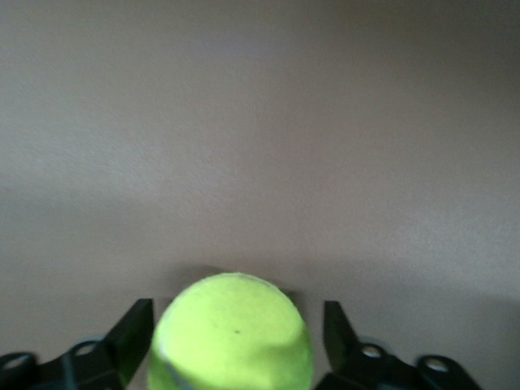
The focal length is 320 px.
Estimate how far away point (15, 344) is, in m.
0.160
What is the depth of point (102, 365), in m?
0.101
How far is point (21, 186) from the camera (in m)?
0.169
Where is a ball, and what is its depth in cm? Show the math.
Pixel: (231, 333)
Opposite edges: (154, 331), (307, 331)
Apparent size = 307 - 154 = 153 px
Real size ≈ 6.3 cm
Distance = focal length × real size / apparent size = 320 × 6.3 / 153 = 13.2 cm
